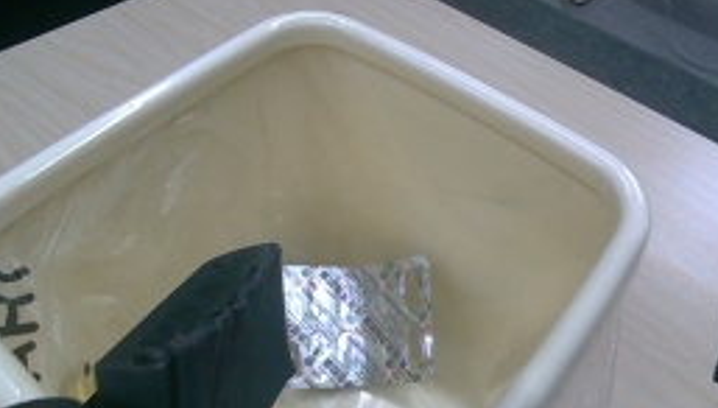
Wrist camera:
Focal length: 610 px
I want to know how far the silver blister pack at (356, 322) is from the camera.
[A] 1.32 m
[B] 0.29 m
[C] 0.62 m
[D] 0.14 m
B
I want to know how far point (535, 244) is from the camera.
[A] 0.22 m
[B] 0.15 m
A
I want to know how far point (303, 146) is from the camera.
[A] 0.60 m
[B] 0.27 m
[C] 0.06 m
[D] 0.12 m
B
I want to know how far point (711, 252) is from the camera.
[A] 0.33 m
[B] 0.59 m
A
I want to know how far point (378, 345) is from the camera.
[A] 0.18 m
[B] 0.28 m
B
